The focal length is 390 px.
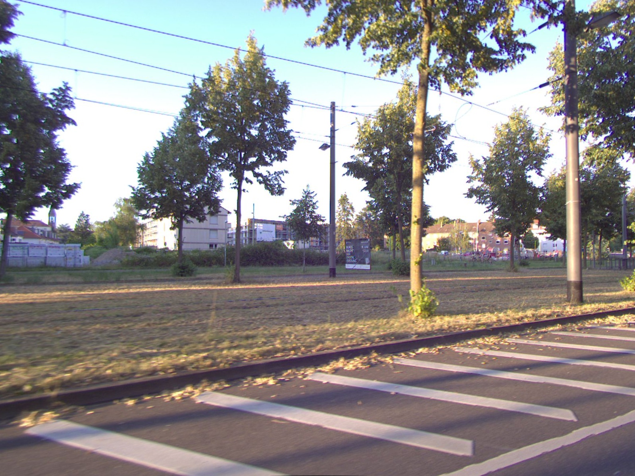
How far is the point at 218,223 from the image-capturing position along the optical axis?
79.6 m

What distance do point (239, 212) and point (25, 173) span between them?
15.2 metres

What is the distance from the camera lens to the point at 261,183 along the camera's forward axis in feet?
59.7

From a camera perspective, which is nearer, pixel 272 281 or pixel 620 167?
pixel 272 281

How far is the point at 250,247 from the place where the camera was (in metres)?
41.5

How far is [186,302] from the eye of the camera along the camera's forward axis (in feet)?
30.7

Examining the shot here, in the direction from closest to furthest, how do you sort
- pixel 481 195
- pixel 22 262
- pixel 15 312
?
1. pixel 15 312
2. pixel 481 195
3. pixel 22 262

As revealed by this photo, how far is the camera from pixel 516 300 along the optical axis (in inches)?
356

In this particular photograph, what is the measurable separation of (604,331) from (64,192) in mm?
27308

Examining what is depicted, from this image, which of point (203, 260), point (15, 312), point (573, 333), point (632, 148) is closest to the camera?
point (573, 333)

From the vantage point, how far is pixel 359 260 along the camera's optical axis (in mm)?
34496

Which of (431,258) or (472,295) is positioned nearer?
(472,295)

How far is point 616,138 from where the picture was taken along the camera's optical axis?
1148 cm

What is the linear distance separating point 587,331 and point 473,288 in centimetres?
609

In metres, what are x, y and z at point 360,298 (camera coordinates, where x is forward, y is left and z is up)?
(10.09, -1.11, -1.52)

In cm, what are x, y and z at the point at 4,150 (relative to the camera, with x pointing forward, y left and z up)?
(2126, 1685, 454)

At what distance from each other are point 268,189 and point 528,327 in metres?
13.5

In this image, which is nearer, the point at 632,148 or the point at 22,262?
the point at 632,148

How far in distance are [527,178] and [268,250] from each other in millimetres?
25411

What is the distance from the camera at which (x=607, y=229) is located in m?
58.8

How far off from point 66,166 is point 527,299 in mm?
26774

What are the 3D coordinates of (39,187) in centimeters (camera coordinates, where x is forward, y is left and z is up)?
(2340, 1651, 289)

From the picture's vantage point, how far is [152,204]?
86.1ft
